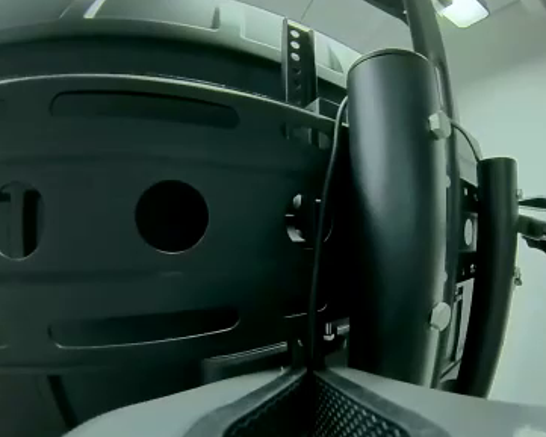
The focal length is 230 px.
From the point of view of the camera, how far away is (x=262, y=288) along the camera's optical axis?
0.342 feet

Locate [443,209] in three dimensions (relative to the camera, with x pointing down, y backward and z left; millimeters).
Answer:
(-7, -90, -79)

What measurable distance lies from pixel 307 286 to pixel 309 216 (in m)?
0.04

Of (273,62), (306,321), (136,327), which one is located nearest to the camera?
(136,327)

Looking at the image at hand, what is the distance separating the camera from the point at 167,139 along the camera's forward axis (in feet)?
0.30

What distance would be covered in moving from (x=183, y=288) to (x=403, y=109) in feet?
0.40

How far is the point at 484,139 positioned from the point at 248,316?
5.501 feet

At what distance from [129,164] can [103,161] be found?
1.0 centimetres

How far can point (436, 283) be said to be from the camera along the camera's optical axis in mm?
86

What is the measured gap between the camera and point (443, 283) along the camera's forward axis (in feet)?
0.32

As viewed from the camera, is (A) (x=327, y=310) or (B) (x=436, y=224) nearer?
(B) (x=436, y=224)

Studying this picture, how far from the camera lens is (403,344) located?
0.277 feet

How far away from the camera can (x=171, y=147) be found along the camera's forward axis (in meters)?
0.09

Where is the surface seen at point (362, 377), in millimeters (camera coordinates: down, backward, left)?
(69, -79, -38)

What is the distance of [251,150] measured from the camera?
0.11 meters

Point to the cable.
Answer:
[313, 286]

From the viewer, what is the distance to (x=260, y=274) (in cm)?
10.5

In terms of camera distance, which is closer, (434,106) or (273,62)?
(434,106)
